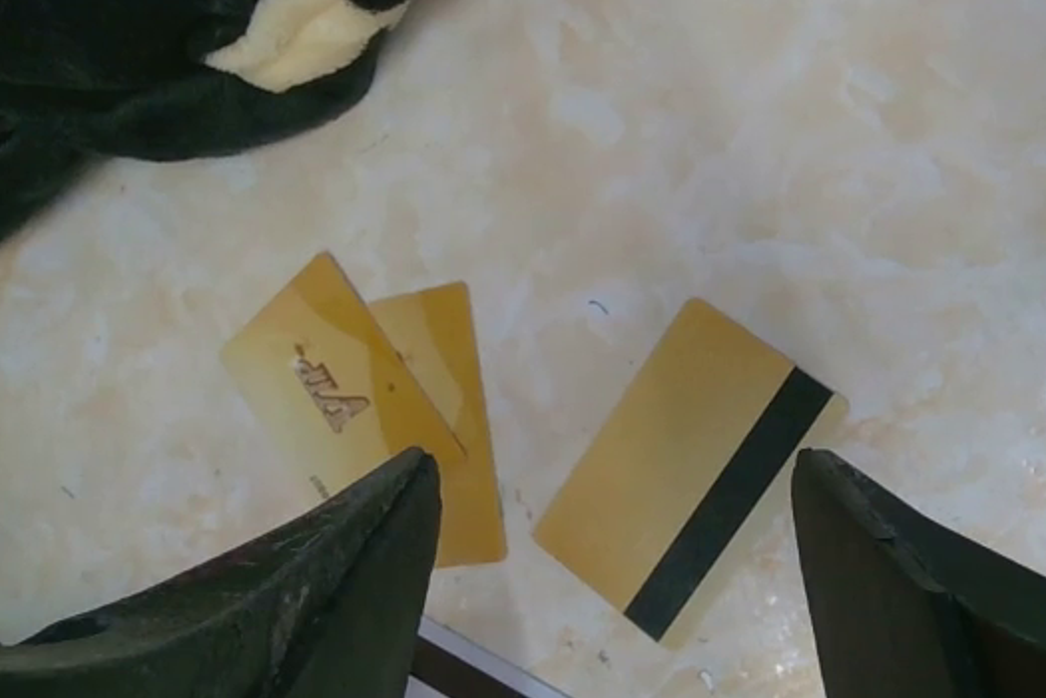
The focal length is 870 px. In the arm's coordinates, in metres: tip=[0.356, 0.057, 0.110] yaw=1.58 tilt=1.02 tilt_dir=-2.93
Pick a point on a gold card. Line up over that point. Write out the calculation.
Gold card: at (668, 499)
Going straight down, the gripper lands at: (734, 457)
Error right in the image ≈ -0.019 m
Error up in the image ≈ -0.013 m
Image right, in the arm's axes = (cos(yaw), sin(yaw)) = (cos(1.58), sin(1.58)) = (-0.009, 1.000)
Image up, in the arm's axes = (-sin(yaw), cos(yaw)) = (-1.000, -0.009)
Move = error right · image right + error up · image up = -0.019 · (-0.009, 1.000) + (-0.013) · (-1.000, -0.009) = (0.013, -0.019) m
Target = tip + move = (0.356, 0.057) + (0.013, -0.019) = (0.369, 0.038) m
Length of the move = √(0.013² + (-0.019)²) = 0.023 m
Lined up already (within 0.02 m)? 0.023 ≥ 0.02, so no
